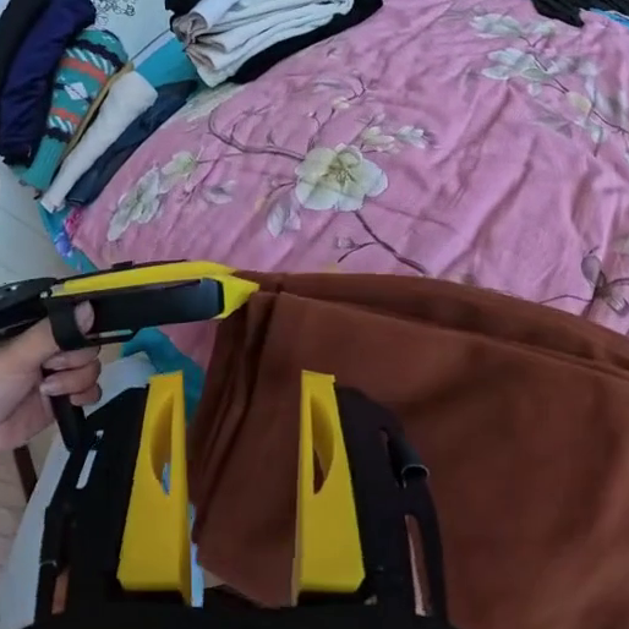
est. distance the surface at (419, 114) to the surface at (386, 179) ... 121 millimetres
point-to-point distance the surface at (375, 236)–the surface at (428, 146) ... 135 millimetres
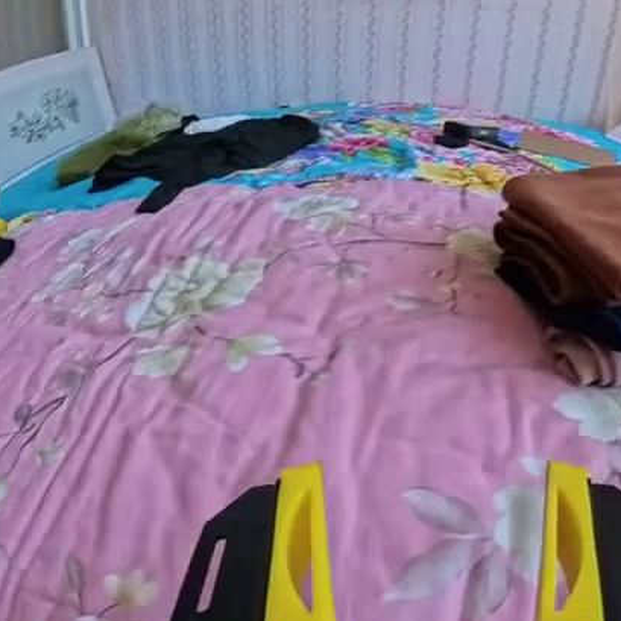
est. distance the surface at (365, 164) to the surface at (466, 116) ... 889 millimetres
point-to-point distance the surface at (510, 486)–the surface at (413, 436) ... 91 millimetres
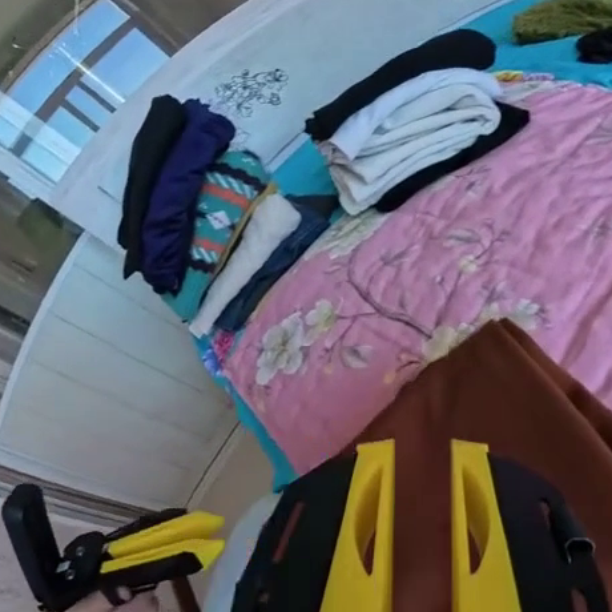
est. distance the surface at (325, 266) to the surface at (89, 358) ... 1163 millimetres
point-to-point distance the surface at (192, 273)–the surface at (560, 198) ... 693 millimetres
